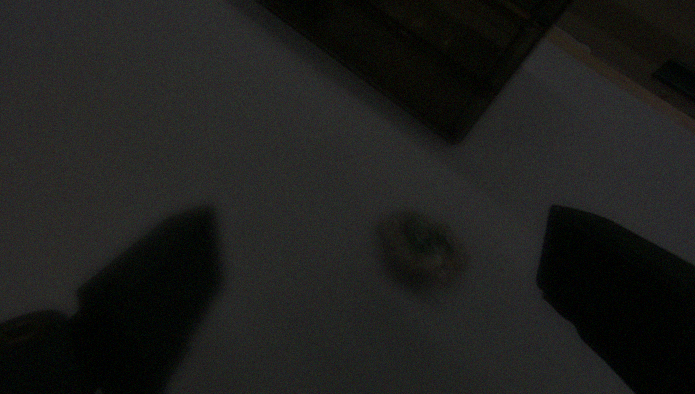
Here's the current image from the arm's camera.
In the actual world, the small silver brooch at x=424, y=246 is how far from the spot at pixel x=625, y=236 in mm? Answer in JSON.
{"result_mm": 72}

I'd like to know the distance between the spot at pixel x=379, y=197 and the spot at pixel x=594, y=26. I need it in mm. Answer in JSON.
{"result_mm": 1334}

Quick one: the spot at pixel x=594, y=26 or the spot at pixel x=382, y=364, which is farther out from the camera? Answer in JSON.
{"result": "spot at pixel x=594, y=26"}

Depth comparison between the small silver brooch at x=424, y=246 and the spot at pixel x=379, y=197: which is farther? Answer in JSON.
{"result": "spot at pixel x=379, y=197"}

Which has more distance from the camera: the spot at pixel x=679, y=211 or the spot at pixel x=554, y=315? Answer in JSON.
{"result": "spot at pixel x=679, y=211"}

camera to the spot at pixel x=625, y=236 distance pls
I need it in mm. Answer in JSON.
{"result_mm": 74}

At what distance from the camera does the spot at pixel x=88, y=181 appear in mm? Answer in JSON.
{"result_mm": 127}

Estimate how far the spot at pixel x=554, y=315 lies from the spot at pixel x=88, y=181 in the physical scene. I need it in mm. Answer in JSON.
{"result_mm": 188}

